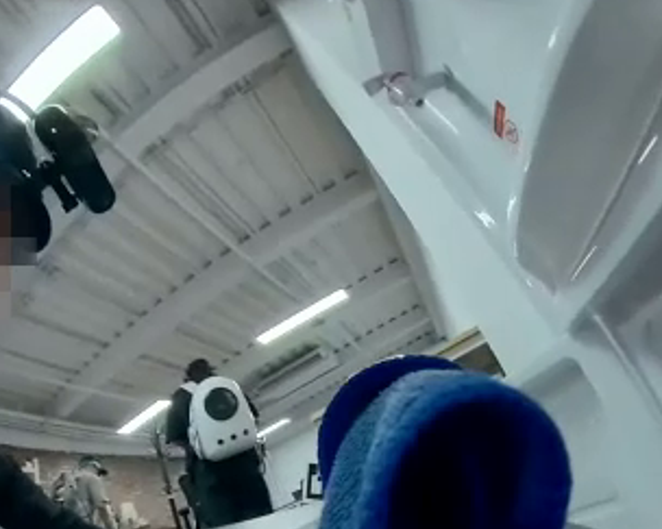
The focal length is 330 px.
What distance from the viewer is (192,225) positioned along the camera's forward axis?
298.2 cm

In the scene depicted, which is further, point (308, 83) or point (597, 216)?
point (308, 83)

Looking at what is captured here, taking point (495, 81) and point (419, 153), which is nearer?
point (495, 81)

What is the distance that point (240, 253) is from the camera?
10.219 ft

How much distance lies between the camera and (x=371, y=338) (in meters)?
5.01

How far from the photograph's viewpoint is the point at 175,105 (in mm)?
1949

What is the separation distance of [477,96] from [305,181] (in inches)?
113.17

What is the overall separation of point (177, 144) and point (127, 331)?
86.14 inches

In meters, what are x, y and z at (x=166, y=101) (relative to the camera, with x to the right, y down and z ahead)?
(-0.985, -0.975, 1.911)

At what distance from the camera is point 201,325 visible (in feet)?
12.55

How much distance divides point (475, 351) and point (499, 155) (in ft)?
3.73

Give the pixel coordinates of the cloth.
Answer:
[430, 510]

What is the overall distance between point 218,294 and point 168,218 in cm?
88.1

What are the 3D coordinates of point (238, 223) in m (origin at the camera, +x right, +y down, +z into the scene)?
(-0.849, -0.387, 3.146)

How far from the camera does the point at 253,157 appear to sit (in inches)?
107.33

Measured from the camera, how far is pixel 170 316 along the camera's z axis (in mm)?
3330

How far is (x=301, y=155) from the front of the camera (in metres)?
2.85

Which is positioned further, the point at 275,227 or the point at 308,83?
the point at 275,227
